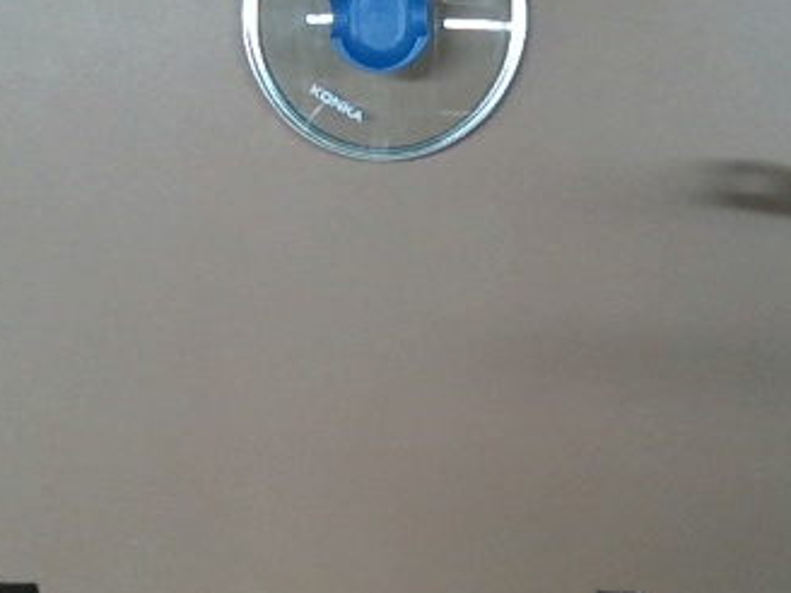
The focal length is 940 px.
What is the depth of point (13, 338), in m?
0.629
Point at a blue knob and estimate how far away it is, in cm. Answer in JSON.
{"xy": [382, 27], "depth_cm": 52.1}
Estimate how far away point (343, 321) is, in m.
0.616
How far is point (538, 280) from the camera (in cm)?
60.3
